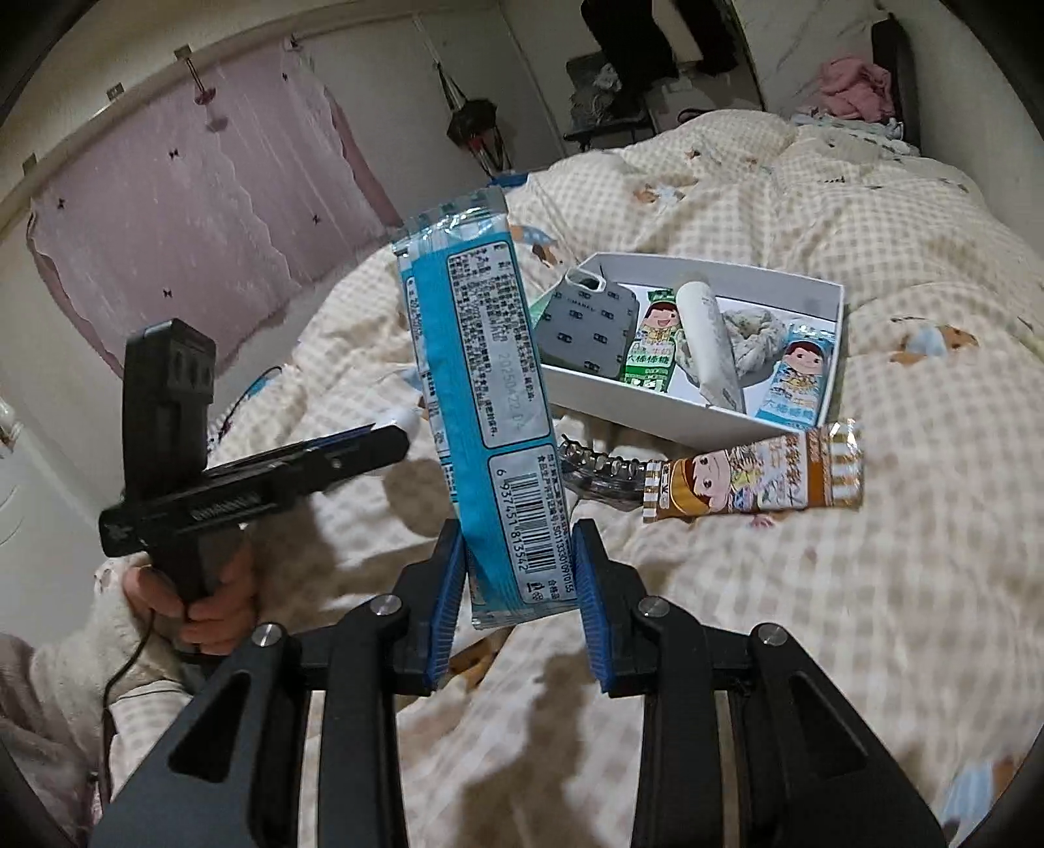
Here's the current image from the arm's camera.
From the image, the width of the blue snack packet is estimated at 0.034 m.
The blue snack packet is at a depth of 0.112 m.
